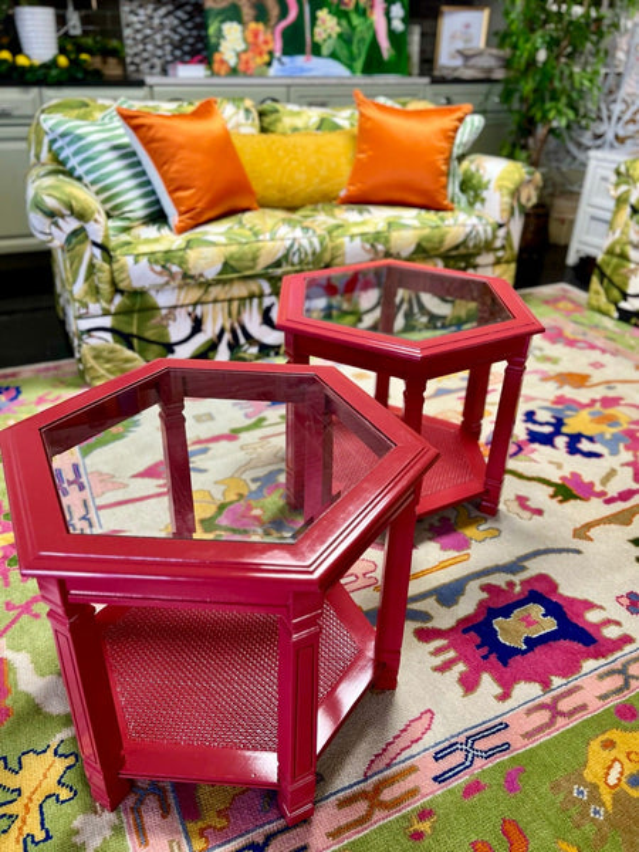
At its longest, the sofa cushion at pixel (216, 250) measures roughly 0.79m.
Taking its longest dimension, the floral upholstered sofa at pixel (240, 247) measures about 1.85m.
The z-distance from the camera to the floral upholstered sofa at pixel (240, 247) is 3.53m.
